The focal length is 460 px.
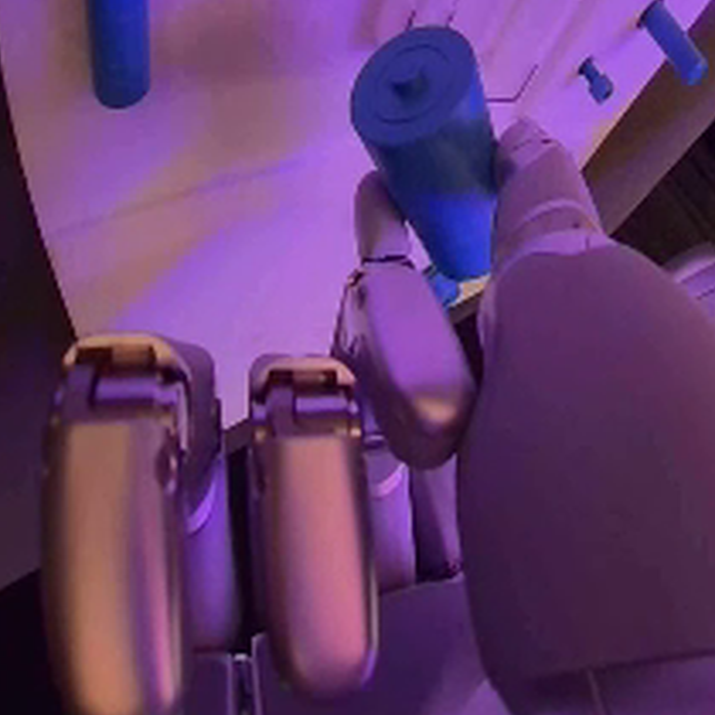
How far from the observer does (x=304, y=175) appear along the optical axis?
0.185m

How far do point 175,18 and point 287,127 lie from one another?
0.059 meters

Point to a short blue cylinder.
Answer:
[430,144]

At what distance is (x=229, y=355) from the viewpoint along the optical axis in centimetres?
27.3

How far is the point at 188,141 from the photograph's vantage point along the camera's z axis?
13.9cm

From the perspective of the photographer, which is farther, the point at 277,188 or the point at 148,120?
the point at 277,188

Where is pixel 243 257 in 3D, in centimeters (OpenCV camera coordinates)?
(-5.2, -3.5, 20.5)

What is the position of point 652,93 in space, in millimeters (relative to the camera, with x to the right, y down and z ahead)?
(250, -187, 312)

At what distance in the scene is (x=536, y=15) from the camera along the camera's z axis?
14.4cm

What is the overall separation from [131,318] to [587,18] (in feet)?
0.783

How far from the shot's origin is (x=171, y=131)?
0.432 feet

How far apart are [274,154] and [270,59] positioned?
0.122 ft

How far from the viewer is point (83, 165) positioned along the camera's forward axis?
0.402 ft

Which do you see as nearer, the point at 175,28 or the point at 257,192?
the point at 175,28

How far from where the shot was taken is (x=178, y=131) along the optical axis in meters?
0.134

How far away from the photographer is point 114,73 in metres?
0.092

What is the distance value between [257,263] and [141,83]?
11.8 cm
